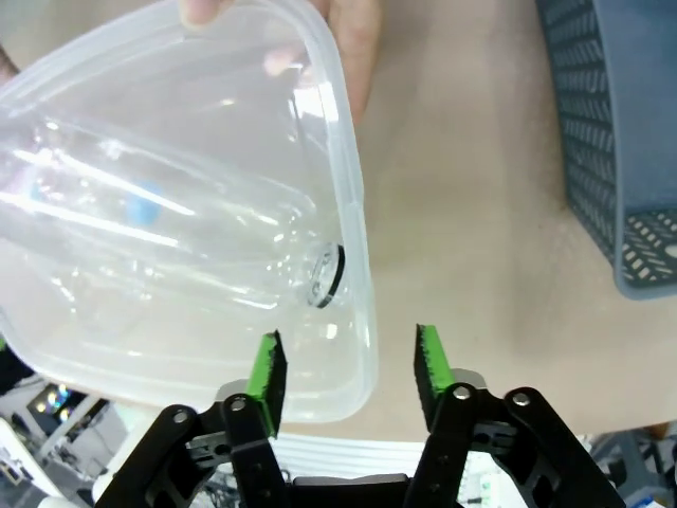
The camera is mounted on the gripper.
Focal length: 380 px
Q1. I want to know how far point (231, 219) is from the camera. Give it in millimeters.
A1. 303

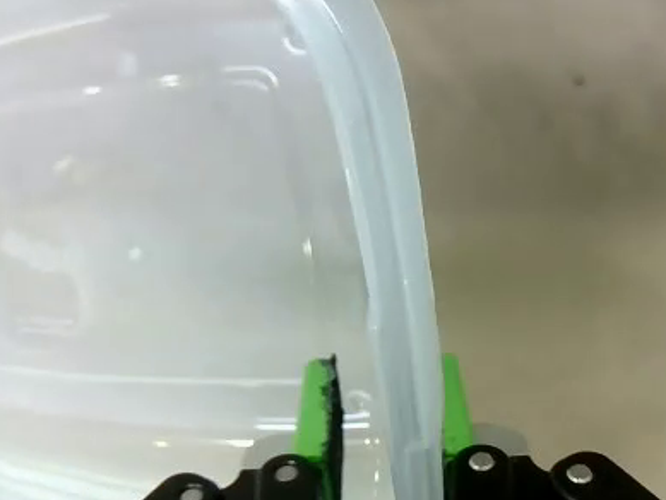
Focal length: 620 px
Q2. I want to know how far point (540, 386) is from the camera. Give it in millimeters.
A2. 205

